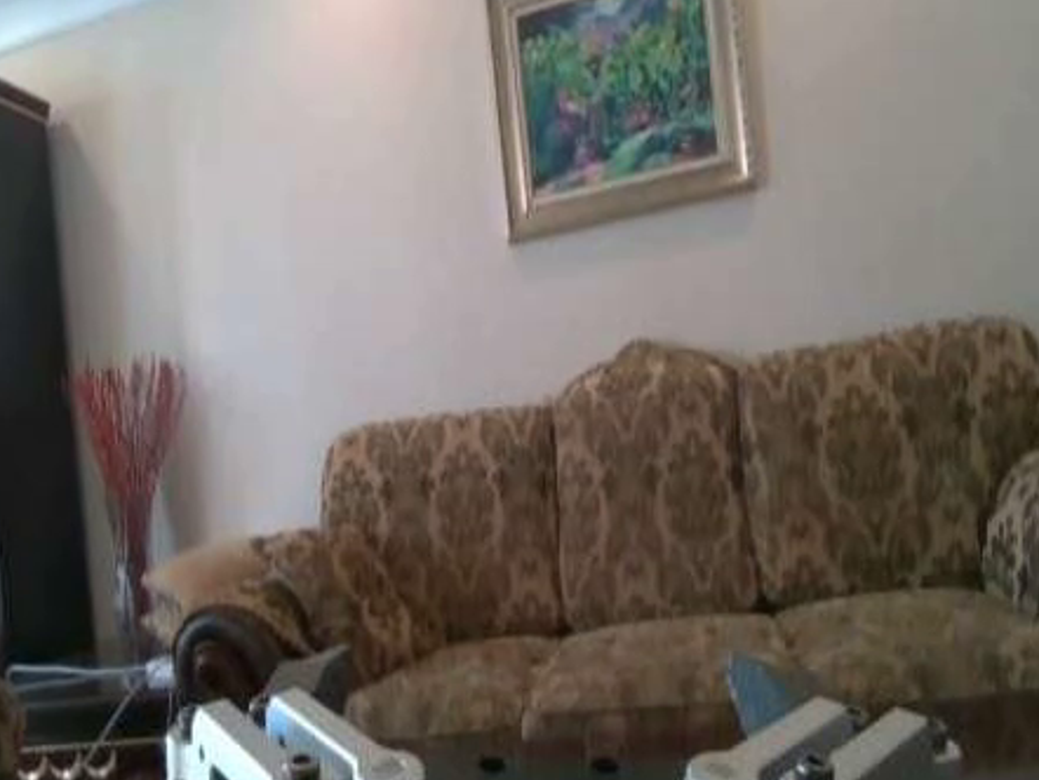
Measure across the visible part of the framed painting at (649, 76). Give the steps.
Real size ≈ 78.0 cm
Opposite edges: (496, 92), (741, 67)
Size in pixels = √((741 − 496)² + (92 − 67)²) = 246 px
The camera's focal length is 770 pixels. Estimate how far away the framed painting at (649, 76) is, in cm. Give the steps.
Distance = focal length × real size ÷ size in pixels = 770 × 78.0 ÷ 246 = 244.1 cm
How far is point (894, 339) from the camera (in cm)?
203.2
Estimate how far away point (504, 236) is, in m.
2.559
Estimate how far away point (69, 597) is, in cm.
283.6
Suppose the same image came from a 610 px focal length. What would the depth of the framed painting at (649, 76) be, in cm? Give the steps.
Distance = focal length × real size ÷ size in pixels = 610 × 78.0 ÷ 246 = 193.4 cm
